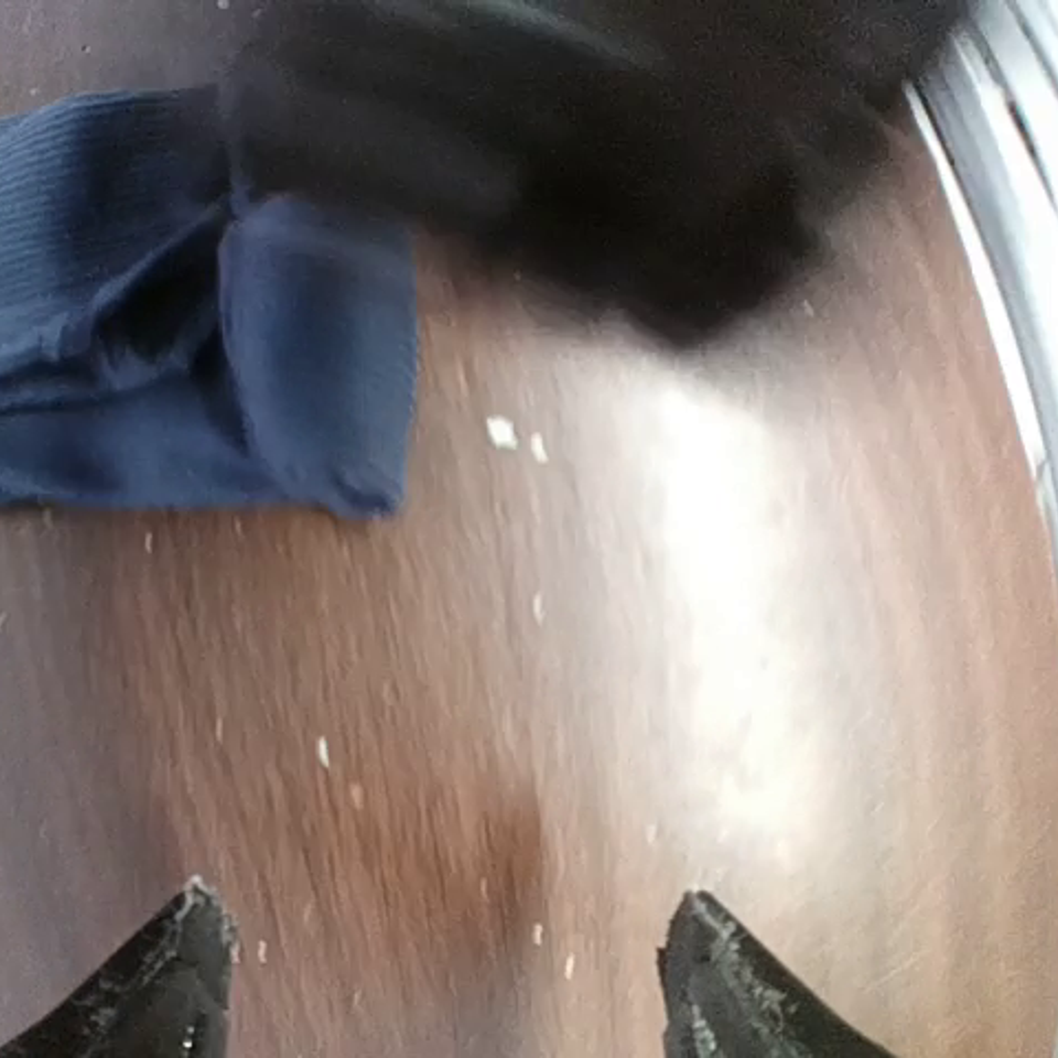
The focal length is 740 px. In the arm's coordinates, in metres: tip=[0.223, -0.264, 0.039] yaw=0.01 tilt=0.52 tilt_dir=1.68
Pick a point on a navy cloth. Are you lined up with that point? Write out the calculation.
Navy cloth: pixel (51, 307)
Where the gripper would land: (454, 860)
Gap right in the picture: about -0.075 m
Gap up in the picture: about 0.101 m
Picture right, in the arm's axes = (cos(yaw), sin(yaw)) = (cos(0.01), sin(0.01)) = (1.000, 0.010)
Picture up, in the arm's axes = (-sin(yaw), cos(yaw)) = (-0.010, 1.000)
Move = gap right * picture right + gap up * picture up = -0.075 * (1.000, 0.010) + 0.101 * (-0.010, 1.000) = (-0.076, 0.100) m
Target = tip + move = (0.223, -0.264) + (-0.076, 0.100) = (0.147, -0.164) m
Distance to move = sqrt((-0.076)^2 + 0.100^2) = 0.126 m
Lined up (within 0.02 m)? 0.126 >= 0.02, so no
